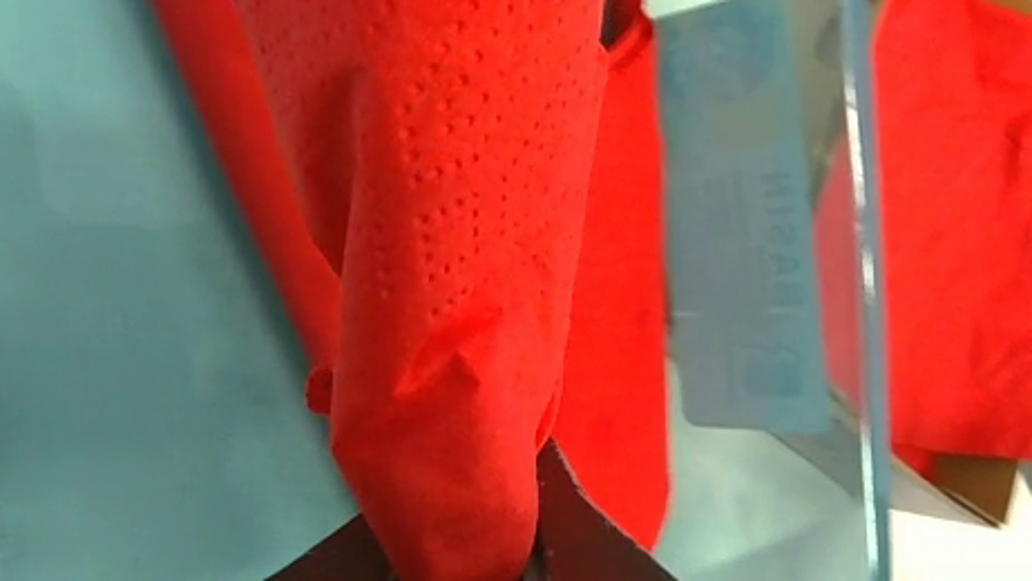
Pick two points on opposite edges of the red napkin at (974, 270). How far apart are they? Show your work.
Real span ≈ 19.9 cm
Opposite edges: (956, 453), (1001, 8)
Span in the image = √((1001 − 956)² + (453 − 8)²) = 447 px
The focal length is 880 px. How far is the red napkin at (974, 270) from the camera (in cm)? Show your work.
Depth = focal length × real span ÷ span in the image = 880 × 19.9 ÷ 447 = 39.2 cm
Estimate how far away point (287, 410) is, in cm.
21.8
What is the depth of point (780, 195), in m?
0.240
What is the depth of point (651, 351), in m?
0.256
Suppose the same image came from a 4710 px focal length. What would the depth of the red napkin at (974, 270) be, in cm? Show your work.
Depth = focal length × real span ÷ span in the image = 4710 × 19.9 ÷ 447 = 209.7 cm
